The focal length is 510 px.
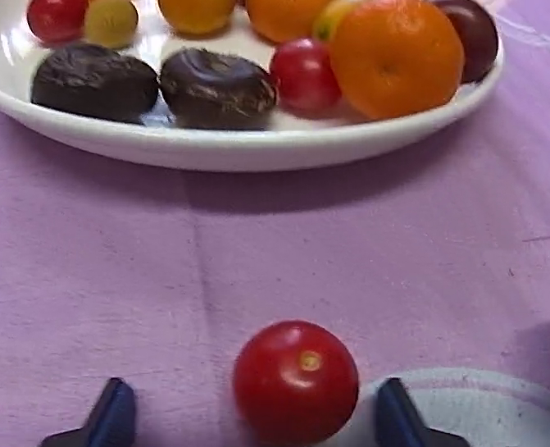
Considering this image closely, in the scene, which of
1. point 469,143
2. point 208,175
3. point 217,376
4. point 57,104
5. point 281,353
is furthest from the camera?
point 469,143

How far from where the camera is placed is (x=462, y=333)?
14.5 cm

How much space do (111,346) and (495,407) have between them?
4.36 inches

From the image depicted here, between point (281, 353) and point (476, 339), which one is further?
point (476, 339)

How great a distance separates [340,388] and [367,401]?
2.6 cm

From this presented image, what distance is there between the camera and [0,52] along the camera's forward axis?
196mm

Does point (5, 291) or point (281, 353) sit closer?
point (281, 353)

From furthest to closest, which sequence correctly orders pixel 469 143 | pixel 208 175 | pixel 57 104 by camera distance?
1. pixel 469 143
2. pixel 208 175
3. pixel 57 104

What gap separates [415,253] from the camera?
0.163m

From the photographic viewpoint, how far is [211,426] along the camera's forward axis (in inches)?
4.69

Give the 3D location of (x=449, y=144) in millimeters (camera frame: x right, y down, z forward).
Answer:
(74, -34, 205)

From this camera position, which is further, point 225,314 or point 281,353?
point 225,314

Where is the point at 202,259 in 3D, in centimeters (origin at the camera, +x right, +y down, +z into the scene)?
(-2.2, 1.1, 15.2)

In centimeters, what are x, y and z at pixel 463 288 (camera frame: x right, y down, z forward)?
(6.2, 2.0, 15.6)

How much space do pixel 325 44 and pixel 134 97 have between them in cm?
7.6

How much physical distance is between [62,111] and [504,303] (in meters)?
0.158

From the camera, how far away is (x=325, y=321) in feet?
0.469

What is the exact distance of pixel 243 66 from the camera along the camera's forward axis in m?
0.177

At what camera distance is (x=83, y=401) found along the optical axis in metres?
0.119

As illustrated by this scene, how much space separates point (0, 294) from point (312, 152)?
0.339 ft

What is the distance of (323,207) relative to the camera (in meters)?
0.172

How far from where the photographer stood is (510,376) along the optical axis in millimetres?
136
